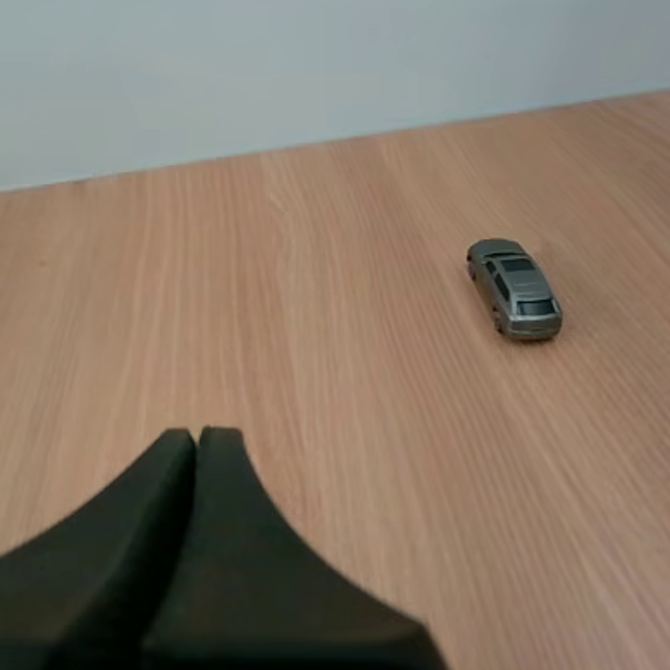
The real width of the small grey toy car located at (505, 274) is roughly 2.7 centimetres.
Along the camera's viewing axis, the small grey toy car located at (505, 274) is 30.5 centimetres out.
